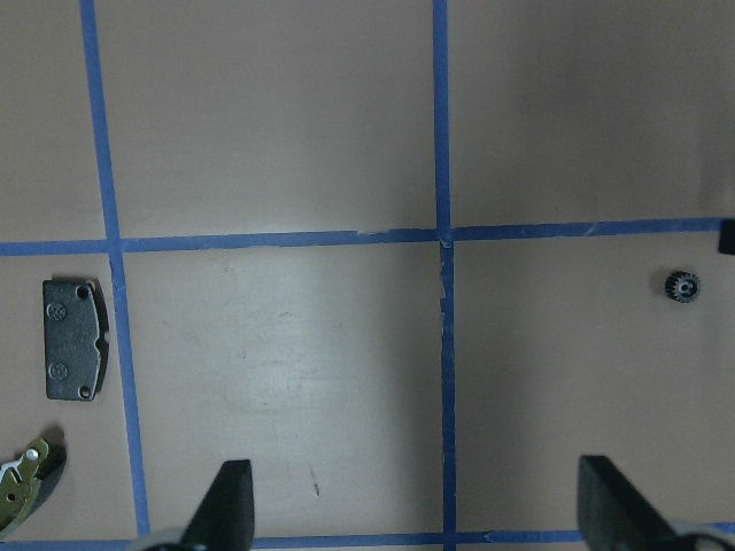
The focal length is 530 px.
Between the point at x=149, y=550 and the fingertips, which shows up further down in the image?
The point at x=149, y=550 is further down in the image.
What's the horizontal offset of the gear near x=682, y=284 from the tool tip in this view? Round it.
Just about 8 in right.
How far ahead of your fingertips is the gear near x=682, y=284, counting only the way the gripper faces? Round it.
About 9 in, forward only.
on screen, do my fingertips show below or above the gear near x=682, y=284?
The fingertips appear below the gear near x=682, y=284 in the frame.
